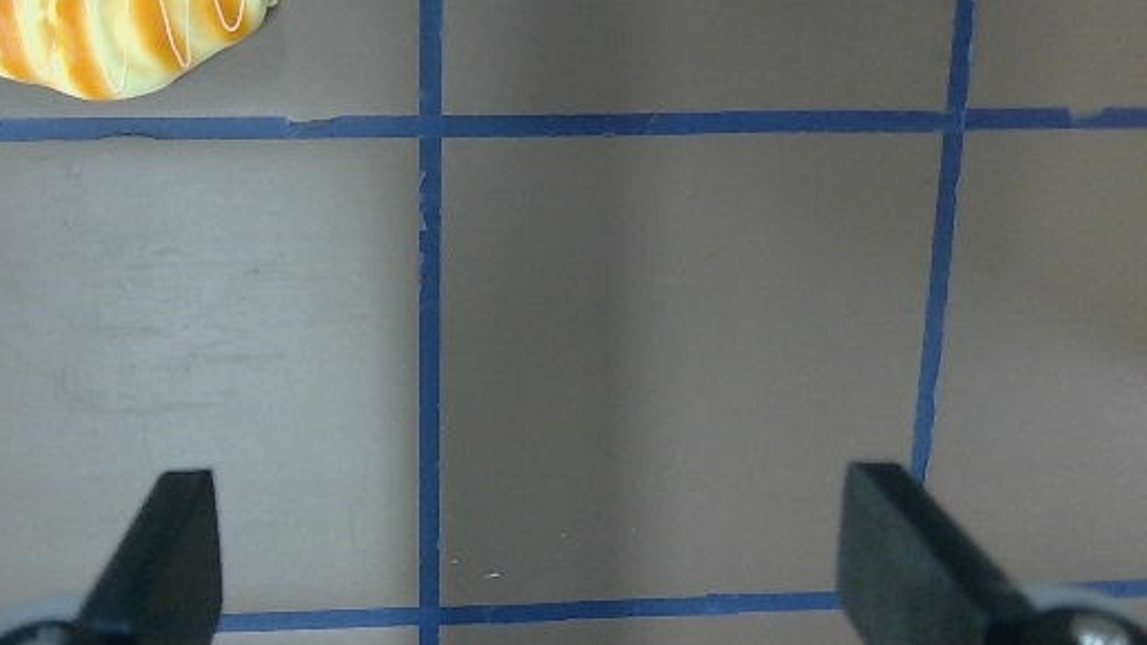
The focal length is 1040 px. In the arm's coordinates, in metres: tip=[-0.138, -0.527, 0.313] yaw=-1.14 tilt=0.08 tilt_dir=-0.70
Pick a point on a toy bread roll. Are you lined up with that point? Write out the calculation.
Toy bread roll: at (114, 21)
Where the gripper would land: (445, 207)
Error right in the picture ≈ -0.132 m
Error up in the picture ≈ 0.082 m
Picture right, in the arm's axes = (cos(yaw), sin(yaw)) = (cos(-1.14), sin(-1.14)) = (0.418, -0.909)
Picture up, in the arm's axes = (-sin(yaw), cos(yaw)) = (0.909, 0.418)
Move = error right × picture right + error up × picture up = -0.132 × (0.418, -0.909) + 0.082 × (0.909, 0.418) = (0.019, 0.154) m
Goal = tip + move = (-0.138, -0.527) + (0.019, 0.154) = (-0.119, -0.373) m
Distance to move = √(0.019² + 0.154²) = 0.155 m
Lined up (within 0.02 m)? 0.155 ≥ 0.02, so no
